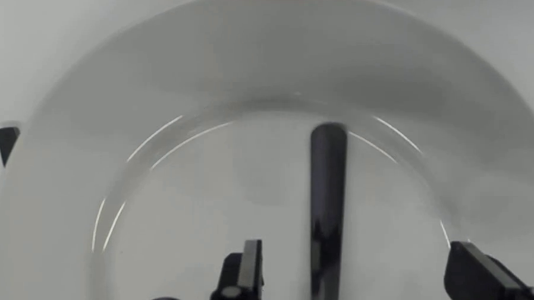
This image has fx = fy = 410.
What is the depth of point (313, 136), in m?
0.185
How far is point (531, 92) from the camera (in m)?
0.180
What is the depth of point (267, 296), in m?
0.203
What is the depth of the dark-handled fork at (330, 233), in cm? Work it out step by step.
Real size ≈ 1.5 cm
Edges: (310, 233), (342, 233)
Size in pixels = 342 − 310 = 32 px
Depth = focal length × real size / size in pixels = 410 × 1.5 / 32 = 19.2 cm
